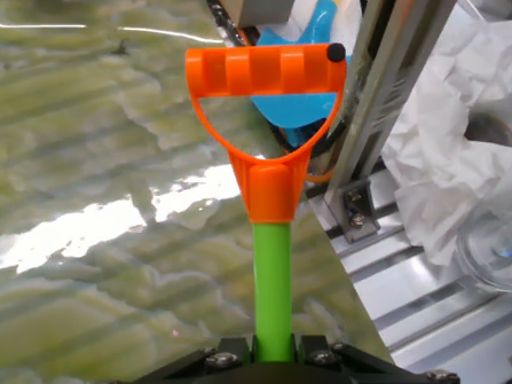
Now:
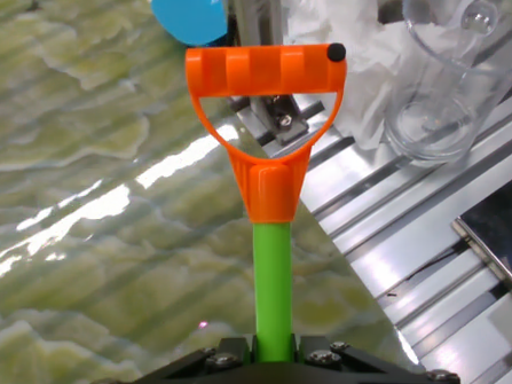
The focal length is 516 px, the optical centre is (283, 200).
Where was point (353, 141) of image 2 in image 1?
[421, 251]
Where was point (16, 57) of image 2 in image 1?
[95, 101]
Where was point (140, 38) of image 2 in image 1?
[224, 105]
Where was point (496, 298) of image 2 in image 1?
out of view
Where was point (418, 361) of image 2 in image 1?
out of view
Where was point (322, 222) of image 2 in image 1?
[381, 333]
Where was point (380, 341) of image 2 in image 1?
out of view
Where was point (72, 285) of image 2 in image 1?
[122, 358]
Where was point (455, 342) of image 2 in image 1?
out of view
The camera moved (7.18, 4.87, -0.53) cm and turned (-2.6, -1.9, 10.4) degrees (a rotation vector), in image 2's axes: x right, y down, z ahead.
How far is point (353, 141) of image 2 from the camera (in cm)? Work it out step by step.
Match in image 1: (421, 251)
Lens distortion: small
Corrected for the turn = (421, 251) rotated by (2.6, 1.9, -10.4) degrees = (444, 200)
Disparity in x = 444 - 353 = 91 px
Pixels from centre = 444 - 283 = 161 px
Depth = (focal length · move right - pixels from centre · move ahead) / disparity = (516 · 7.18 - 161 · (-0.53)) / 91 = (3704.88 - (-85.33)) / 91 = 3790.21 / 91 = 41.7 cm
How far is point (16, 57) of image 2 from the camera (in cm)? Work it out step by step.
Match in image 1: (95, 101)
Lens distortion: small
Corrected for the turn = (95, 101) rotated by (2.6, 1.9, -10.4) degrees = (96, 112)
Disparity in x = 96 - 16 = 80 px
Pixels from centre = 96 - 283 = -187 px
Depth = (focal length · move right - pixels from centre · move ahead) / disparity = (516 · 7.18 - (-187) · (-0.53)) / 80 = (3704.88 - 99.11) / 80 = 3605.77 / 80 = 45.1 cm
